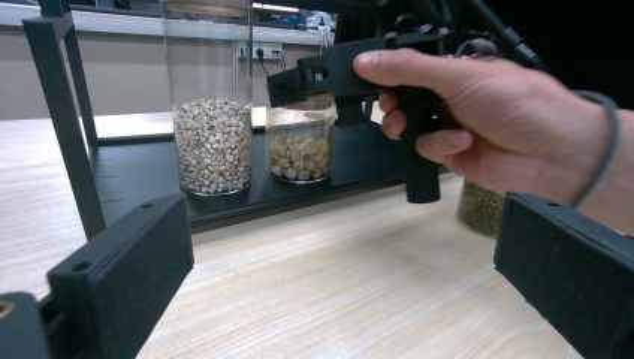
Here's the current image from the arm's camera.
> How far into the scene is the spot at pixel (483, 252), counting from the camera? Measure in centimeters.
Maybe 28.2 cm.
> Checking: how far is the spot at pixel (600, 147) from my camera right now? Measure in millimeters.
Roughly 172 mm from the viewpoint.
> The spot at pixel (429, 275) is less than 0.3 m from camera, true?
Yes
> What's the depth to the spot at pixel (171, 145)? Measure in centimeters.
The camera is 41.6 cm from the spot at pixel (171, 145).
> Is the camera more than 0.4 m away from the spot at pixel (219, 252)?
No
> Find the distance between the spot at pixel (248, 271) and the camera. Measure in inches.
The camera is 9.1 in from the spot at pixel (248, 271).
